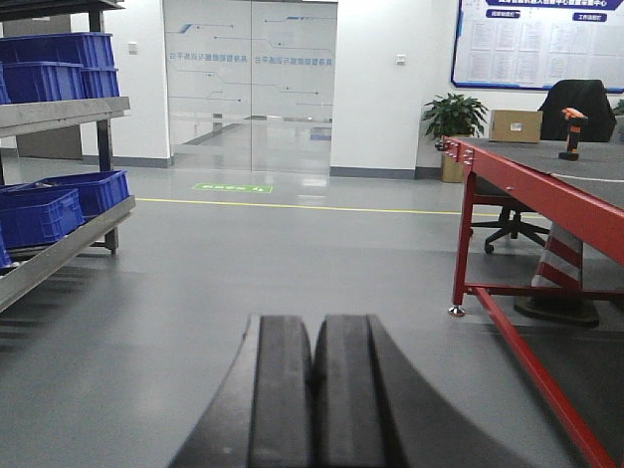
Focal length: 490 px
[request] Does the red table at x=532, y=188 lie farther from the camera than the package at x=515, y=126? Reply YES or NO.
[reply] NO
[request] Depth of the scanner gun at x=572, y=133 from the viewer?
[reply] I'd say 1.79 m.
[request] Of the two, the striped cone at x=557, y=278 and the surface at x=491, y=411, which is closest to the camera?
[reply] The surface at x=491, y=411, I think.
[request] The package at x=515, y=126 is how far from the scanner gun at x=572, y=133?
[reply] The distance is about 0.59 m.
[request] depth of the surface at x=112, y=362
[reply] Somewhere near 1.81 m.
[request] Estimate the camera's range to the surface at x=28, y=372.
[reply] 1.73 m or so.
